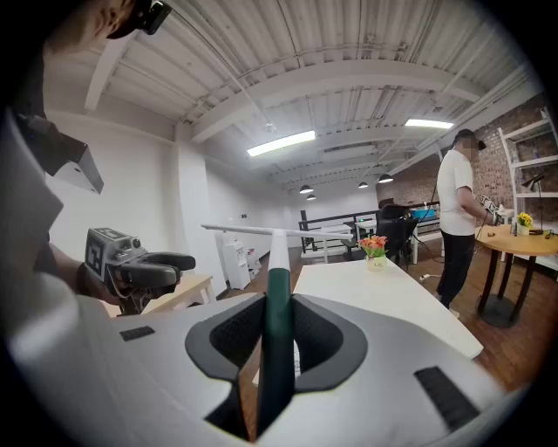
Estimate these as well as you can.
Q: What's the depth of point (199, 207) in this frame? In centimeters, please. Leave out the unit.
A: 172.2
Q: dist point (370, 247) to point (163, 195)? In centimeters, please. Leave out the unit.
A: 222.8
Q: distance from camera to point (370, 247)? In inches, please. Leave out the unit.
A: 24.9
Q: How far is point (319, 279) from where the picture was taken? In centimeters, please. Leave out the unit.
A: 68.5
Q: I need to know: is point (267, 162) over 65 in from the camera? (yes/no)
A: Yes
